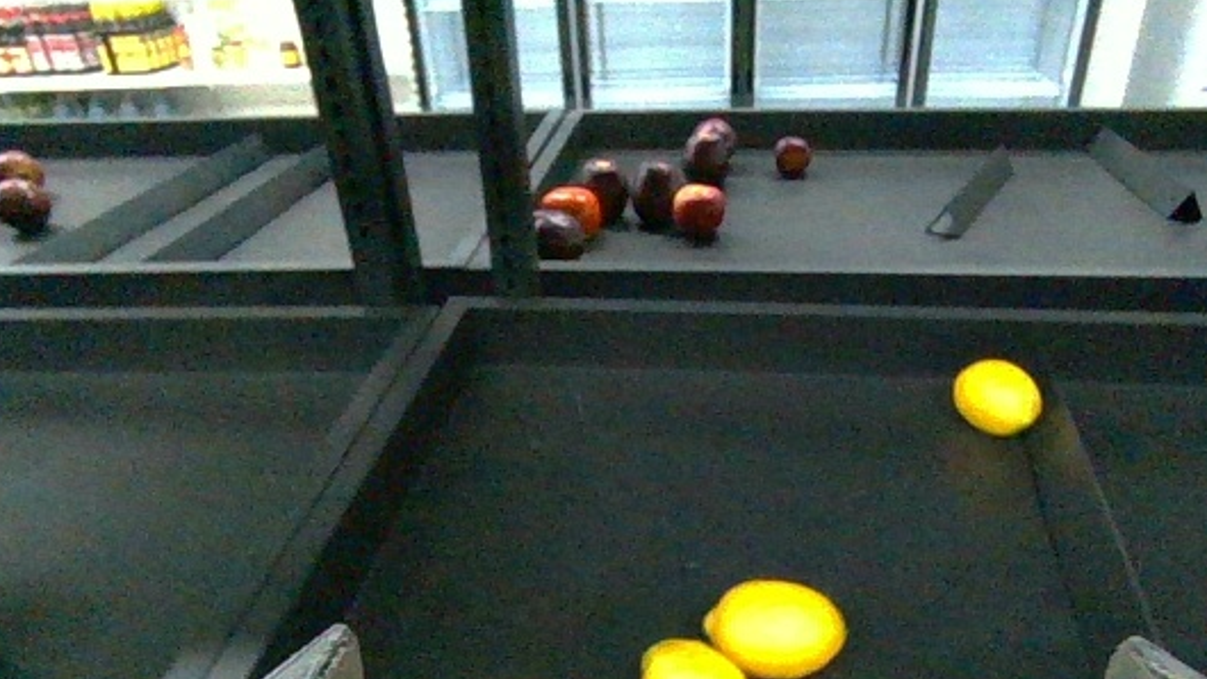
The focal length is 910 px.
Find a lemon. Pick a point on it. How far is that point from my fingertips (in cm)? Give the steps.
Where the fingertips would meet: at (730, 666), depth ≈ 10.0 cm
Lemon: at (998, 393), depth ≈ 83.5 cm
Ahead = object depth - fingertip depth = 83.5 - 10.0 = 73.5 cm
Right of the fingertips ≈ 30.5 cm
Down from the fingertips ≈ -8.6 cm
Total distance = √(ahead² + right² + down²) = √(73.5² + 30.5² + (-8.6)²) = 80.0 cm
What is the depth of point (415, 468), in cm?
81.6
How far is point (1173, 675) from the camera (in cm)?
9.0
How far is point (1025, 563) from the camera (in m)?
0.703
